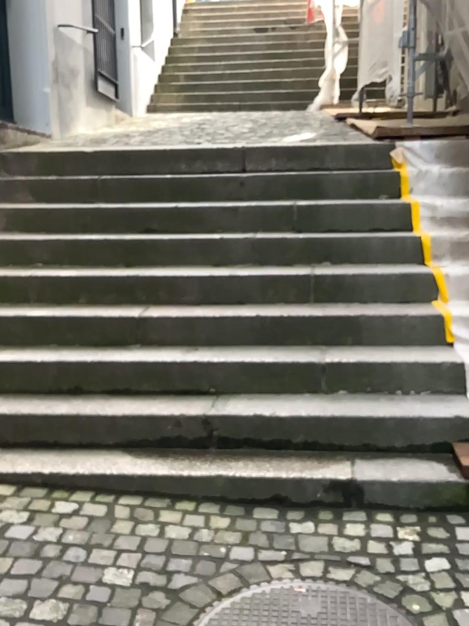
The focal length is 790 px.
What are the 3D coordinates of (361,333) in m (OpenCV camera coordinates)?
(0.62, 0.10, 3.85)

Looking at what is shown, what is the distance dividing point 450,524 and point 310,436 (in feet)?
2.36

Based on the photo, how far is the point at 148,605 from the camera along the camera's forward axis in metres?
2.40

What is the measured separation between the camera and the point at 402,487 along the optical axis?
3.04 m

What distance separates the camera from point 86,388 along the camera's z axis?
3646 millimetres

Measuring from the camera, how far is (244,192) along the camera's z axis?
16.4ft

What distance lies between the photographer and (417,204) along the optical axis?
467cm

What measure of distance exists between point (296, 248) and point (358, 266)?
0.40 meters

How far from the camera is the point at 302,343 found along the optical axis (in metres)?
3.82

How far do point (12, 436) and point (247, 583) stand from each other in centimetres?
138

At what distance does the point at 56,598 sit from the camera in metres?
2.40

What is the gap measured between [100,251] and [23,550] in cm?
226

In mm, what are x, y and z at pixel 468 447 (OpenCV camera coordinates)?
(933, 533, 3107)

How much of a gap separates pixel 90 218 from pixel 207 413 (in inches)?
75.3

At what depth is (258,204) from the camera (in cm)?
489

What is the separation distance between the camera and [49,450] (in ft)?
10.9

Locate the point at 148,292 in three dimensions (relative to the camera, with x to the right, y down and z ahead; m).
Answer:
(-0.46, -0.11, 4.26)

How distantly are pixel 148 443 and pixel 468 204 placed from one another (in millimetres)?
2474
